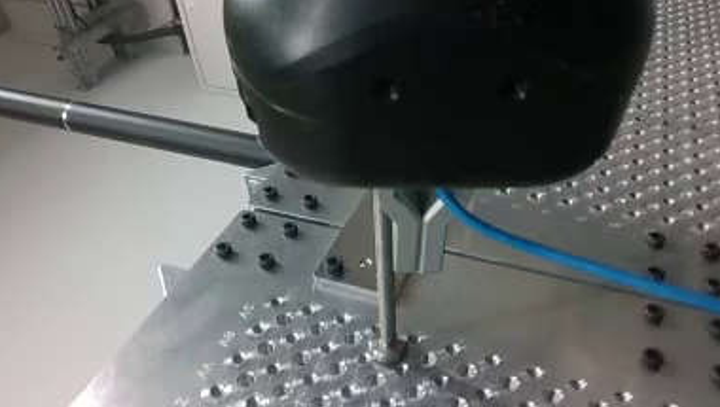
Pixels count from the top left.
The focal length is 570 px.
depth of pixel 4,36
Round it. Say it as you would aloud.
two hundred fifty-one centimetres
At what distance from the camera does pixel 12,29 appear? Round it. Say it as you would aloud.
two hundred fifty-four centimetres
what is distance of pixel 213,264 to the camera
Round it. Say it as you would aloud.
thirty-five centimetres
